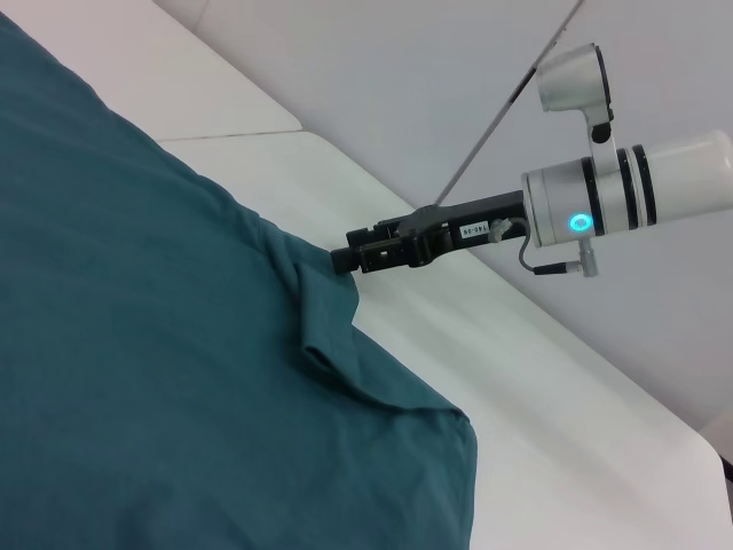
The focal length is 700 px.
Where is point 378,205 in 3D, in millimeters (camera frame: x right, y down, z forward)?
(22, -80, 767)

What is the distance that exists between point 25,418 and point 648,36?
0.65 meters

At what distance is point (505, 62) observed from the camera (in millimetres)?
746

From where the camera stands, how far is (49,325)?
350 mm

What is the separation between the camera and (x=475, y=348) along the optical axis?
2.002ft

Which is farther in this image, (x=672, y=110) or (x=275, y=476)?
(x=672, y=110)

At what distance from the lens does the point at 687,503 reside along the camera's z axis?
601 millimetres

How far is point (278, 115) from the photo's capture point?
821 millimetres

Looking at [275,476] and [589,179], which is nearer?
[275,476]

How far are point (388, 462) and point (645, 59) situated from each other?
50.5 cm

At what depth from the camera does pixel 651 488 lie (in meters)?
0.58

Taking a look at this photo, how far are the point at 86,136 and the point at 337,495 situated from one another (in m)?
0.33

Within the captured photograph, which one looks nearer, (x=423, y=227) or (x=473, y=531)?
(x=473, y=531)

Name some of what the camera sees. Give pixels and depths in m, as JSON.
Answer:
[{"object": "shirt", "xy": [139, 379], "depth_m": 0.354}]

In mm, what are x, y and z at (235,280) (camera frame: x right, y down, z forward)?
(-84, 1, 478)

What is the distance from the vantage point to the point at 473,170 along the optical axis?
2.591 feet

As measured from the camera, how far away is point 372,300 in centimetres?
57.5

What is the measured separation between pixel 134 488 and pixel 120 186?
0.26m
